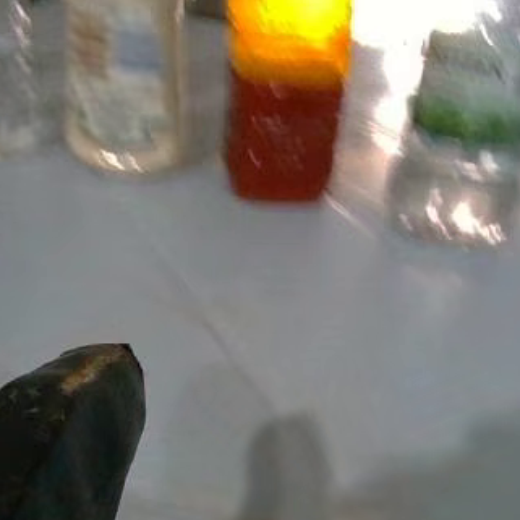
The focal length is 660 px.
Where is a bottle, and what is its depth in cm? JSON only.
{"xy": [290, 2], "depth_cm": 26.7}
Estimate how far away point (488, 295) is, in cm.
26.8
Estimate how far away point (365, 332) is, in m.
0.234
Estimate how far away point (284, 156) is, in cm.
31.2
